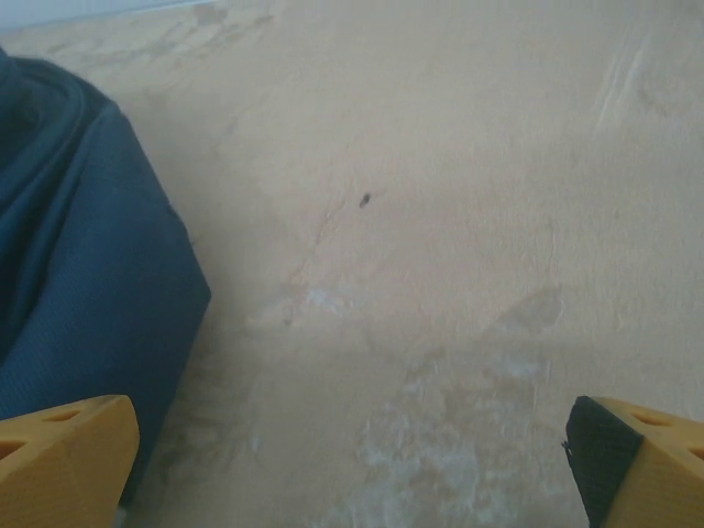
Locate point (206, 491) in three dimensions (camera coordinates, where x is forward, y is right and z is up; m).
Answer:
(0.136, -0.045, -0.073)

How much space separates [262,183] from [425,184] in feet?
0.265

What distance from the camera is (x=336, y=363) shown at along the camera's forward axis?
0.155m

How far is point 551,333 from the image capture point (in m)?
0.151

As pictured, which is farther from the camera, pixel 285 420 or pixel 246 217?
pixel 246 217

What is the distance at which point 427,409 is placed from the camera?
14.1cm

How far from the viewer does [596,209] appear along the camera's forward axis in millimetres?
181

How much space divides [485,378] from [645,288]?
2.75 inches

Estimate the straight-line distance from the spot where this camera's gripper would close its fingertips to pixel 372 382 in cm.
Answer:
5.7

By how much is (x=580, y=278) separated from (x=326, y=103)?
0.544 feet

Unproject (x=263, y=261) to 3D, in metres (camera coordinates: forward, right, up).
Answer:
(0.188, -0.037, 0.000)

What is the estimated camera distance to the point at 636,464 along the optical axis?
73 millimetres

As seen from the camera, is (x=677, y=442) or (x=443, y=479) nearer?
(x=677, y=442)

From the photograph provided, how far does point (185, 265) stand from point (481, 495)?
0.390 feet

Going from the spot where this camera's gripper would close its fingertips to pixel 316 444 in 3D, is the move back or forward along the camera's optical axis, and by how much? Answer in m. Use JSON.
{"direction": "forward", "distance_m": 0.046}

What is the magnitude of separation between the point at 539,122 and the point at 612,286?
9.9 centimetres

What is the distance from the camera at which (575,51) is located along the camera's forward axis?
0.250 meters

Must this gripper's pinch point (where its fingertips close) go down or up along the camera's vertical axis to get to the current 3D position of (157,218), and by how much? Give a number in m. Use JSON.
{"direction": "up", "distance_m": 0.049}

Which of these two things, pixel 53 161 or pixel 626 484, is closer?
pixel 626 484

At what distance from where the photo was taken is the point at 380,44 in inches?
11.11

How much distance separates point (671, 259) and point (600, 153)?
0.062 meters

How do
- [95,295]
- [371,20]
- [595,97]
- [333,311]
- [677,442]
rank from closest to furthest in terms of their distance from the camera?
[677,442]
[95,295]
[333,311]
[595,97]
[371,20]

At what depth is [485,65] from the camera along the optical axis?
25.3 cm

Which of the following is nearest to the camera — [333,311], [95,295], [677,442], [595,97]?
[677,442]

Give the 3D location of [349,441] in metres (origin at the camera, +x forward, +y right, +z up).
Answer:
(0.139, 0.000, -0.058)

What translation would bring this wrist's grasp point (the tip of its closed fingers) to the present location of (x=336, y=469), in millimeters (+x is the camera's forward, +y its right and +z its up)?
(41, -5, -31)

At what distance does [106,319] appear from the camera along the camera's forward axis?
4.82 inches
